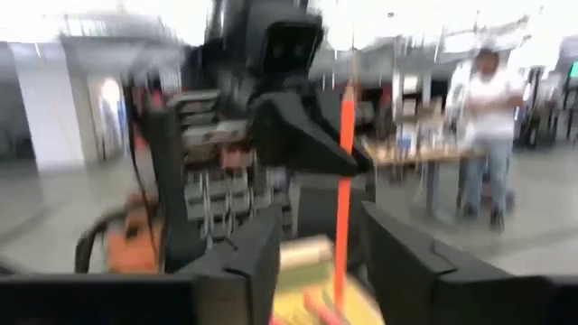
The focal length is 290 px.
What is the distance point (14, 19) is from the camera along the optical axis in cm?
424.5

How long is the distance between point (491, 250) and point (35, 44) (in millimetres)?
6509

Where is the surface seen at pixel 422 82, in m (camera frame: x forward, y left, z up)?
(3.907, -1.777, 1.094)

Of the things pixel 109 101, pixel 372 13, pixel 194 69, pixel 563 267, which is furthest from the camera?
pixel 109 101

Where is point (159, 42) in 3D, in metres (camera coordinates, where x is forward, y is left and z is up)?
(4.617, 2.081, 1.928)

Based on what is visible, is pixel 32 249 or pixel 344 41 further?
pixel 344 41

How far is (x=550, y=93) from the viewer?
4.616 metres

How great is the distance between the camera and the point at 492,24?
418.1cm

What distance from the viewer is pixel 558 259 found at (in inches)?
89.15

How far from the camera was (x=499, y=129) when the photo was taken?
261.1 centimetres

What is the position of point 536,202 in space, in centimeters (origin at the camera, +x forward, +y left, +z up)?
(330.4, -281.4, -44.4)

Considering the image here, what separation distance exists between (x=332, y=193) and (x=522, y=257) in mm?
1630

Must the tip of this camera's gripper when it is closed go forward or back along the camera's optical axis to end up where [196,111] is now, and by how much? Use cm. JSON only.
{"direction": "forward", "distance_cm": 9.4}

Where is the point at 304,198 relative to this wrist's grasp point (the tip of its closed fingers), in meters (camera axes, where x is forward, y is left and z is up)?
(2.112, -0.101, -0.242)

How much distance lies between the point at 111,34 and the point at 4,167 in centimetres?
322.3

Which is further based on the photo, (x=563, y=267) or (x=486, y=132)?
(x=486, y=132)

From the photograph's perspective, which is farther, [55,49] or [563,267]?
[55,49]

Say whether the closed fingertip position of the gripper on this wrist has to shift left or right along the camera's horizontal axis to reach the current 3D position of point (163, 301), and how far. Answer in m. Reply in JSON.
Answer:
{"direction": "left", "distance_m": 0.026}

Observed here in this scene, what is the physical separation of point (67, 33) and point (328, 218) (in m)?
4.877

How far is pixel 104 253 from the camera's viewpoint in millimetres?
2105

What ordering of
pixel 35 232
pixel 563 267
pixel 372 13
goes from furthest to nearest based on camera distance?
1. pixel 372 13
2. pixel 35 232
3. pixel 563 267

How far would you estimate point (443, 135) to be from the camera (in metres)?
3.014

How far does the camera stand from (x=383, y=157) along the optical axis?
2.621 m

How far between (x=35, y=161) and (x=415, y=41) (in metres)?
6.485

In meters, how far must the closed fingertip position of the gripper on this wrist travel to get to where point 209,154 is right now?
0.128

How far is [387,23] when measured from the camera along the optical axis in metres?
4.190

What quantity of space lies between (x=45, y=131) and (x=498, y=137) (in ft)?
20.574
